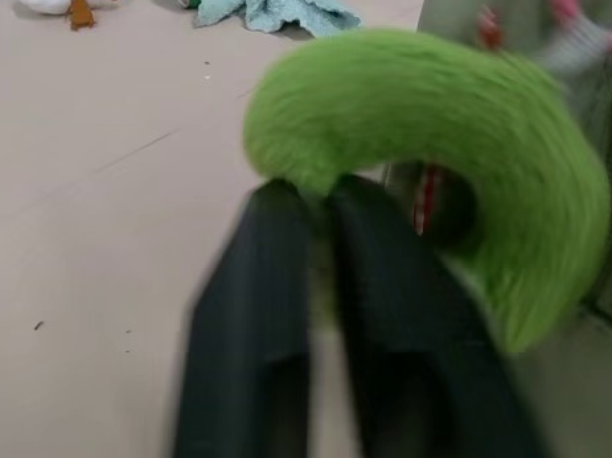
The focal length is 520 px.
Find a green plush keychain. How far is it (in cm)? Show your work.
Position in the image: (360, 99)
Endpoints: (299, 48), (600, 263)
Size in the image = √((600 − 299)² + (263 − 48)²) = 370 px
Physical size ≈ 5.9 cm
Distance = focal length × physical size / size in the image = 520 × 5.9 / 370 = 8.3 cm
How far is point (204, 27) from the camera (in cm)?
43.6
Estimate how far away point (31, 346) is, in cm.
19.7
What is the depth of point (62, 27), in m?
0.465
